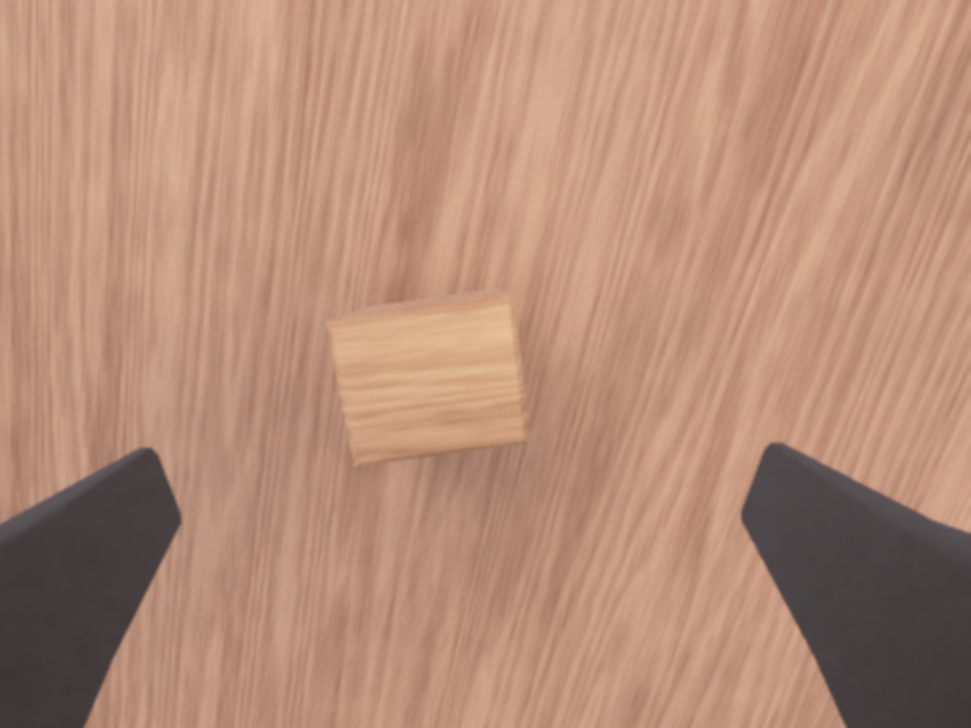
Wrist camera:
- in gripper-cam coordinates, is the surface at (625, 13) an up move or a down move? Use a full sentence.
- To line up on the surface at (625, 13), the camera view shows the gripper should go up.
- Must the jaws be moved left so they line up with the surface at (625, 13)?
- No.
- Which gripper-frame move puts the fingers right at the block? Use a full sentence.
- In the end effector's own frame, reaching the block takes a move of 0.2 inches left, 0.3 inches up and 1.0 inches forward.
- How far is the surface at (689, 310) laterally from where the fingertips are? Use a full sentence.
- The left/right displacement of the surface at (689, 310) relative to the tool tip is 2.7 inches right.
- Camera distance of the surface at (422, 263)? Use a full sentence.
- From the viewpoint of this photo, the surface at (422, 263) is 5.5 inches away.
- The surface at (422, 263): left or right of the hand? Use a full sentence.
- To center on the surface at (422, 263), the arm must translate left.
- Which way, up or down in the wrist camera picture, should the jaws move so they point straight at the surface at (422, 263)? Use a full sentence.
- The gripper, to aim squarely at the surface at (422, 263), must move in the image up.
